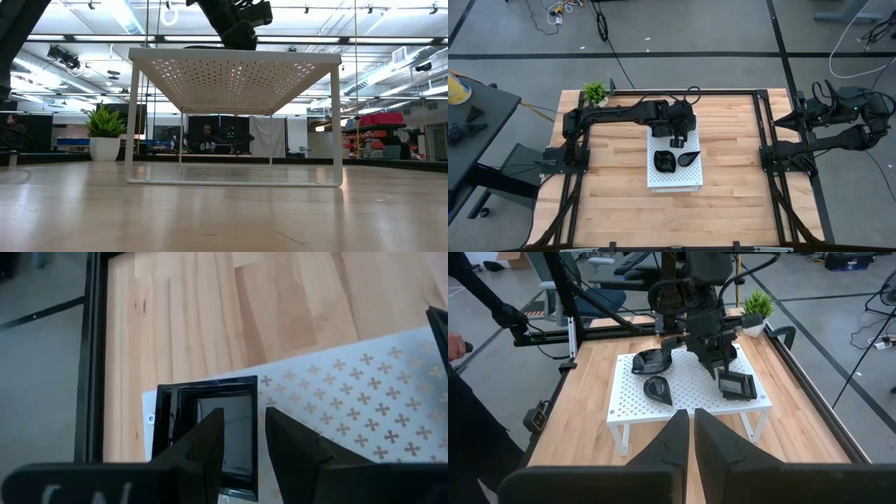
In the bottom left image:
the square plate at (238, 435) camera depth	134 mm
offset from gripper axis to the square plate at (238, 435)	Left: 2 mm and down: 21 mm
